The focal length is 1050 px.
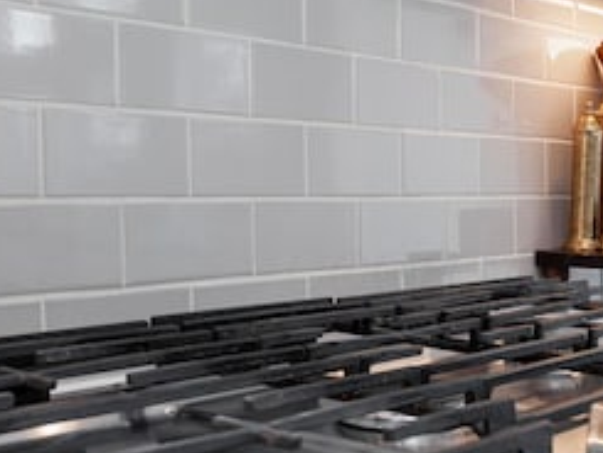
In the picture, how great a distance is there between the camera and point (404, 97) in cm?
136

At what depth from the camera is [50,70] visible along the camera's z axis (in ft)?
3.28

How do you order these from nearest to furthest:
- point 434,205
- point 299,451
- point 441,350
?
point 299,451
point 441,350
point 434,205

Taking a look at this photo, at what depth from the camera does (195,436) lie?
545 millimetres

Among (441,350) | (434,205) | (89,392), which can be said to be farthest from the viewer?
(434,205)

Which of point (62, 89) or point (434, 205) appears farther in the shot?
point (434, 205)

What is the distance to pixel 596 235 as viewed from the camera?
61.1 inches

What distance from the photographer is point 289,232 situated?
122cm

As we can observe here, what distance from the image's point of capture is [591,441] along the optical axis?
568 mm

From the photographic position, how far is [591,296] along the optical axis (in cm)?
131

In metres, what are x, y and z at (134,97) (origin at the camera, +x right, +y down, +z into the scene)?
(-0.16, -0.13, 1.06)

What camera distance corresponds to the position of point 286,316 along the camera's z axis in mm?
1031

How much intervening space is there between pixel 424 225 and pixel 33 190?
0.57 meters

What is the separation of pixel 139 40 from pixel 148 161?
0.38 ft

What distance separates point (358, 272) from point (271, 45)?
30 centimetres

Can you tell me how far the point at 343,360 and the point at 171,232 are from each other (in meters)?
0.40

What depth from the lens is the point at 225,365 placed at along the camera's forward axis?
0.76m

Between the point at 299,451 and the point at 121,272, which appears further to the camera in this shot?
the point at 121,272

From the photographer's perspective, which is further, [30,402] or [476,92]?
[476,92]

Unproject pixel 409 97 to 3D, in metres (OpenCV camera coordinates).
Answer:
(0.14, -0.17, 1.37)

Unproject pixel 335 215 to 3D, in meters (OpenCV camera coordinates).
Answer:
(0.04, -0.01, 1.27)

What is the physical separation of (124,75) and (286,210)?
25 cm

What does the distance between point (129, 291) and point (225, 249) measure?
13 cm
